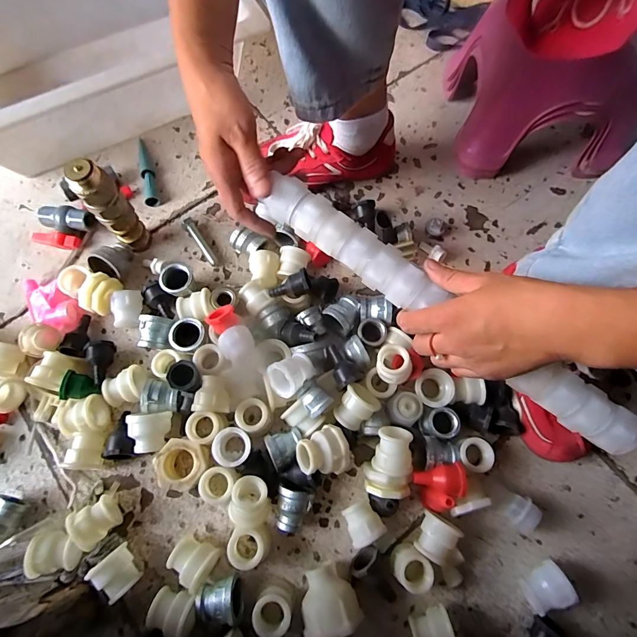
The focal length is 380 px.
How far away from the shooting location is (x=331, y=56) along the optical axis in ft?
1.03

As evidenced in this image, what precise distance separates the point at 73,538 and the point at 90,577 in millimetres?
41

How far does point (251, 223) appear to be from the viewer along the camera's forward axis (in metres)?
0.36

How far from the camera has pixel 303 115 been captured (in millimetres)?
358

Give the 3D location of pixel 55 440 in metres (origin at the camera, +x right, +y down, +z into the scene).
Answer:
(-0.311, 0.144, 0.445)

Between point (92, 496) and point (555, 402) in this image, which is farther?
point (92, 496)

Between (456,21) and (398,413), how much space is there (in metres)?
0.68

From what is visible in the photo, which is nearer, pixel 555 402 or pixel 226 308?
pixel 555 402

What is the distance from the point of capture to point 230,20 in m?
0.32

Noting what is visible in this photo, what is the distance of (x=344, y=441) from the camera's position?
15.32 inches

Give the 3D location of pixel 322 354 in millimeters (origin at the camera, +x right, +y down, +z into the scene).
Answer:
(4, 41, 434)

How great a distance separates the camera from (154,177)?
56.0cm

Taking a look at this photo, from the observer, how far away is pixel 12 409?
0.45 metres

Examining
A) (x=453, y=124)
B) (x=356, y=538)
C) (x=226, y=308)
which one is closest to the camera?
(x=356, y=538)

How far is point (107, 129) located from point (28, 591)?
0.57 metres

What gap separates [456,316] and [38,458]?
48.4cm

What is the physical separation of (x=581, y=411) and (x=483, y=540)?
197 millimetres

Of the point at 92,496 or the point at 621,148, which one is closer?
the point at 92,496

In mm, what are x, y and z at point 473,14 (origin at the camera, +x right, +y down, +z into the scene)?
(263, -516, 637)

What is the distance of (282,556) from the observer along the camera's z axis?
40.2cm

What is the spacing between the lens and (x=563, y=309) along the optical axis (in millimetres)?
243

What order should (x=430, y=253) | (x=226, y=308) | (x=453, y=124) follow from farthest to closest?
1. (x=453, y=124)
2. (x=430, y=253)
3. (x=226, y=308)

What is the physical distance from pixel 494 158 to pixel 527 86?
0.290ft
